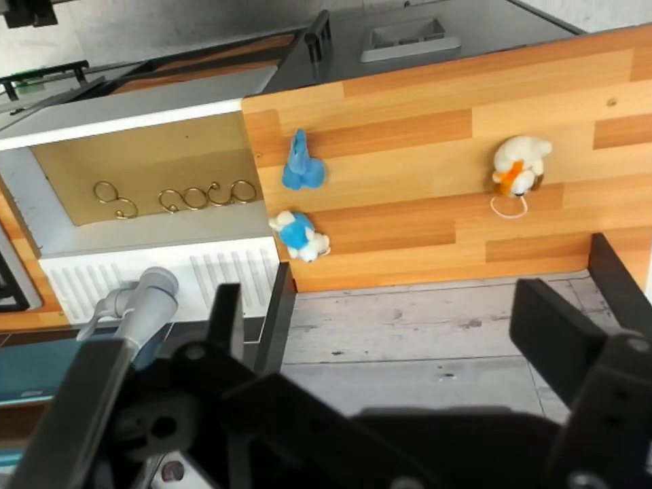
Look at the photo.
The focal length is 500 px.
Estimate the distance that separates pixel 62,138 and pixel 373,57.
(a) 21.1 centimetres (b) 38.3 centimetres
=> b
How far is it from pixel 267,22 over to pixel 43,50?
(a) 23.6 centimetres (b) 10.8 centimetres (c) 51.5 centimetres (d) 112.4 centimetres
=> c
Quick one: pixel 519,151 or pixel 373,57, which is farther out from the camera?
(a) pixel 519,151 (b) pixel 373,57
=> b
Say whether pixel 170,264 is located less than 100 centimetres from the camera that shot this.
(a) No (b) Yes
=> b
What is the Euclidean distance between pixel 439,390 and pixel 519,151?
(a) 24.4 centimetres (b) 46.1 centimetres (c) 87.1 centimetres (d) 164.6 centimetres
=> a
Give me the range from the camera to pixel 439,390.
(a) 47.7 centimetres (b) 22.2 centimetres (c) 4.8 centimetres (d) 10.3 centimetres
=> a
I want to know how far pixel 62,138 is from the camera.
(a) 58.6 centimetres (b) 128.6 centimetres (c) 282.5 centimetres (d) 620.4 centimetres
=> a
